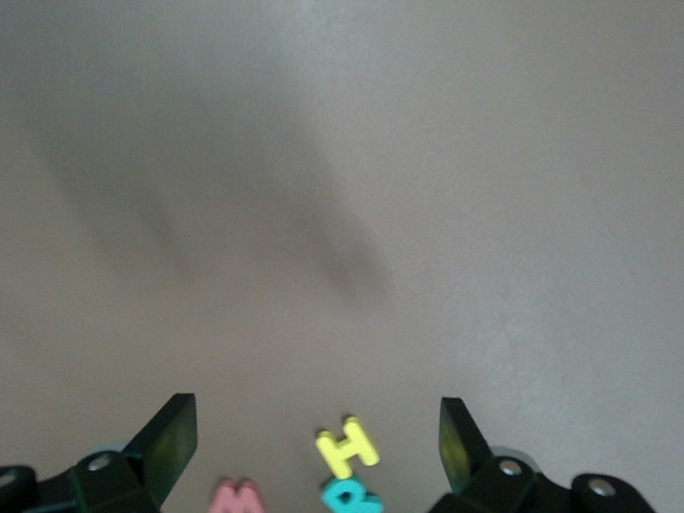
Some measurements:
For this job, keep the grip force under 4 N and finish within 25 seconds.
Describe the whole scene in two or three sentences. Two black gripper fingers reach in from the bottom corners over a plain, light greyish surface. Between them, near the bottom edge, are a yellow H, a blue piece that is partly cut off, and a pinkish-red piece that is also partly cut off. The rest of the surface is empty apart from a soft, blurry shadow at the upper left.
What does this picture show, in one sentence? A gripper's two black fingers are over a plain greyish surface with a few colourful letter-shaped pieces near the bottom edge.
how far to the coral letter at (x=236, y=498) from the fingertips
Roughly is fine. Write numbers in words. sixteen centimetres
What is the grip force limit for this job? Under 4 N
